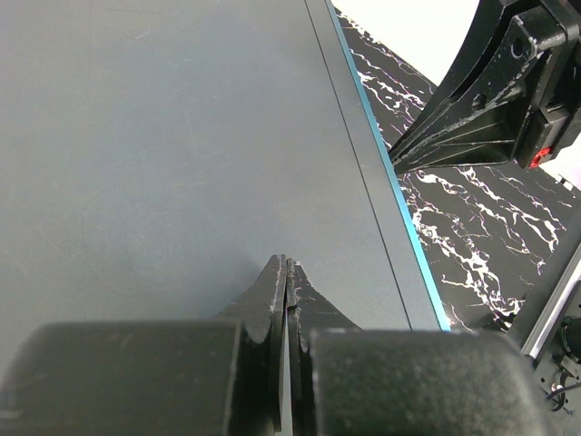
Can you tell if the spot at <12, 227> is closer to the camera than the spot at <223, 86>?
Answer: yes
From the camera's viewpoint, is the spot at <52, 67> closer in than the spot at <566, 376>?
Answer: yes
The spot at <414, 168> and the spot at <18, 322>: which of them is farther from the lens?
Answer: spot at <414, 168>
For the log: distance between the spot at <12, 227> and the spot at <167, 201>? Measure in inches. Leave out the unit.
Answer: 2.9
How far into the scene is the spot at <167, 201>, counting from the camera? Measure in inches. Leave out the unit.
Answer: 7.4
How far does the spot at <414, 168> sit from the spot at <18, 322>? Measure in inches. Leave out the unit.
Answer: 9.2
